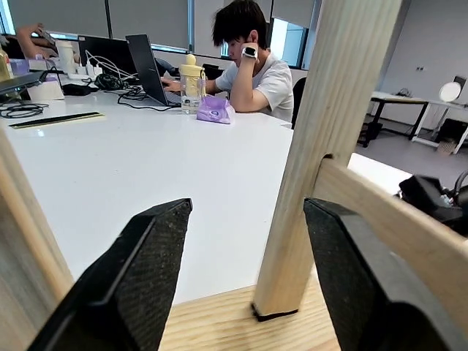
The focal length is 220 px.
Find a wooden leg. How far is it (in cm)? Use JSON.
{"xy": [355, 27], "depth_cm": 9.8}
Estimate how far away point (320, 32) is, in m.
0.11
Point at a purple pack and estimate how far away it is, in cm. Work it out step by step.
Location: (215, 109)
Edges: (214, 121), (217, 98)
Size in pixels = √((217 − 214)² + (121 − 98)²) = 23 px
True size ≈ 7.6 cm
Depth = focal length × true size / size in pixels = 220 × 7.6 / 23 = 72.7 cm
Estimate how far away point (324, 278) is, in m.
0.08
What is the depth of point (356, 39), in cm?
10.0
